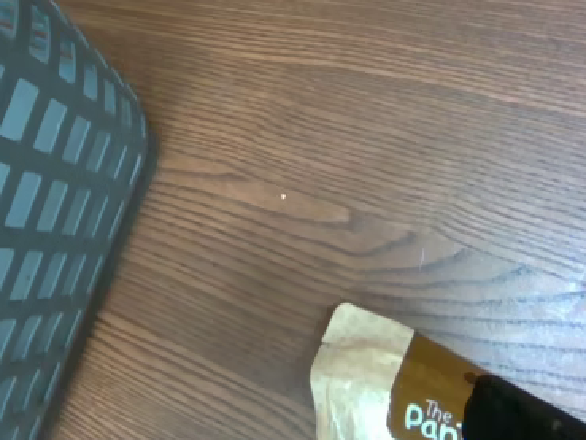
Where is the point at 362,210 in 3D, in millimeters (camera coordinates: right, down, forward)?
(42, -6, 331)

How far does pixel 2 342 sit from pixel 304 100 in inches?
9.20

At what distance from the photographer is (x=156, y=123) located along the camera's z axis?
368 mm

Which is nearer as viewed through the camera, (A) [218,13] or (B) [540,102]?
(B) [540,102]

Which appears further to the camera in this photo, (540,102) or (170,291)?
(170,291)

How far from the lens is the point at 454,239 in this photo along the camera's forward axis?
0.318m

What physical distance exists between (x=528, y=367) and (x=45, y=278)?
0.872ft

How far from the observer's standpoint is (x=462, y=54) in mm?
333

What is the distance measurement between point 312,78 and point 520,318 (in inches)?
7.52

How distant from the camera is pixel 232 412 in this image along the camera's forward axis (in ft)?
1.075

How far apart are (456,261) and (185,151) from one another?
19.0 cm

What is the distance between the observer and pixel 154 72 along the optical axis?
374 millimetres

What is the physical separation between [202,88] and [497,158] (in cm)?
19.7

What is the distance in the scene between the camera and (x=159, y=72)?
1.224 ft

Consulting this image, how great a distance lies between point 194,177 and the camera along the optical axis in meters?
0.356

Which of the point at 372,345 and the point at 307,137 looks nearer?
the point at 372,345

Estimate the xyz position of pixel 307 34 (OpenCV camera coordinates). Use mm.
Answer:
(8, -126, 355)

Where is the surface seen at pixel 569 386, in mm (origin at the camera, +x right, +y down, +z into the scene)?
(144, 88, 297)

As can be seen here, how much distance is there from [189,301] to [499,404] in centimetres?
27.4

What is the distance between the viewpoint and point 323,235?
33.3cm

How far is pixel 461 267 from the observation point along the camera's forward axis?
1.034 feet

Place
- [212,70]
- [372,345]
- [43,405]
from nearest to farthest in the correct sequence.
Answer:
[372,345] → [43,405] → [212,70]

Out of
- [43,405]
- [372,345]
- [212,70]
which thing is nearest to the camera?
[372,345]
